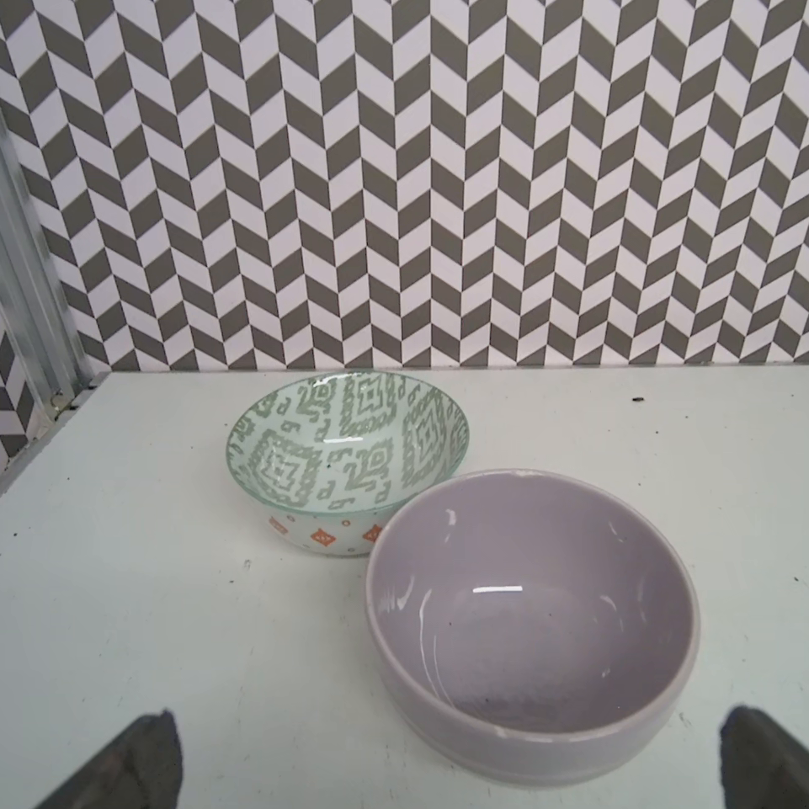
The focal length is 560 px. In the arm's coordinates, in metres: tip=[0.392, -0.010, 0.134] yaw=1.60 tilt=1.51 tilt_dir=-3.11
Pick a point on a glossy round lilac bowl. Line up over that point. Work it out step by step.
Glossy round lilac bowl: at (528, 632)
Spot straight below the gripper: below the picture
Error right in the picture ~ 0.046 m
Error up in the picture ~ 0.113 m
Picture right, in the arm's axes = (cos(yaw), sin(yaw)) = (cos(1.60), sin(1.60)) = (-0.029, 1.000)
Picture up, in the arm's axes = (-sin(yaw), cos(yaw)) = (-1.000, -0.029)
Move = error right * picture right + error up * picture up = 0.046 * (-0.029, 1.000) + 0.113 * (-1.000, -0.029) = (-0.114, 0.043) m
Goal = tip + move = (0.392, -0.010) + (-0.114, 0.043) = (0.278, 0.033) m
Length of the move = sqrt((-0.114)**2 + 0.043**2) = 0.122 m
Lined up before the move (within 0.02 m)? 0.122 >= 0.02, so no
